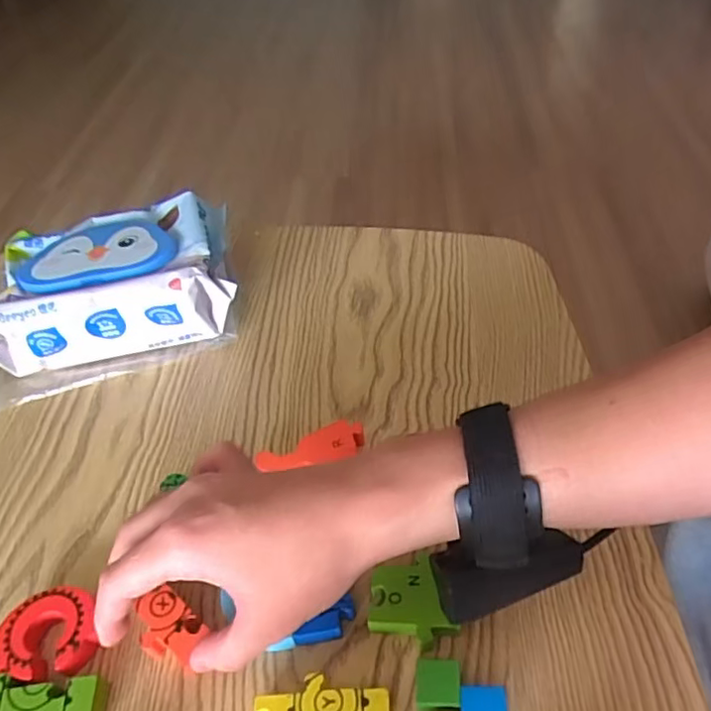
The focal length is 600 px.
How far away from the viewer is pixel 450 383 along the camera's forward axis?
0.42 metres

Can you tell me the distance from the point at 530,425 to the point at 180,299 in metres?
0.27

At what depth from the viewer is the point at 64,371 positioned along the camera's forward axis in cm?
45.9

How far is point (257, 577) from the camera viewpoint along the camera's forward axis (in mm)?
254

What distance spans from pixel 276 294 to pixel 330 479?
0.881 feet

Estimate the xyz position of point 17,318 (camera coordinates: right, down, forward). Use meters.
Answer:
(-0.228, -0.024, 0.422)

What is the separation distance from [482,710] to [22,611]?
24.1 centimetres

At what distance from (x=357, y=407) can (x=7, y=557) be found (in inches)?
9.00

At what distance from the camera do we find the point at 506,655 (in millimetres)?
298

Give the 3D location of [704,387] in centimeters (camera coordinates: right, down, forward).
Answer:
(14.0, 1.3, 23.4)

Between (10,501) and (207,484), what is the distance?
0.637 ft

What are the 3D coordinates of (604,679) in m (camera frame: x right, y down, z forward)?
(0.123, 0.160, 0.286)

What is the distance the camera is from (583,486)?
9.60 inches

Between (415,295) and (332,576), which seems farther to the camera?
(415,295)

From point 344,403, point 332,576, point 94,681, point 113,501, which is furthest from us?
point 344,403

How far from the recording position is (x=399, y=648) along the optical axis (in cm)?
30.5

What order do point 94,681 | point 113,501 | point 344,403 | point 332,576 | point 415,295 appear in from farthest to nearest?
point 415,295, point 344,403, point 113,501, point 94,681, point 332,576

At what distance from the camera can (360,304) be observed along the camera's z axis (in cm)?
49.0

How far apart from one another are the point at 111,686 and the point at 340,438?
17.8 cm

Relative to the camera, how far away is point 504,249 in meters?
0.53

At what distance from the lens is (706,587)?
417 mm

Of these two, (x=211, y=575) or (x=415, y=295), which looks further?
(x=415, y=295)

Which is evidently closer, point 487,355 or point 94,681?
point 94,681
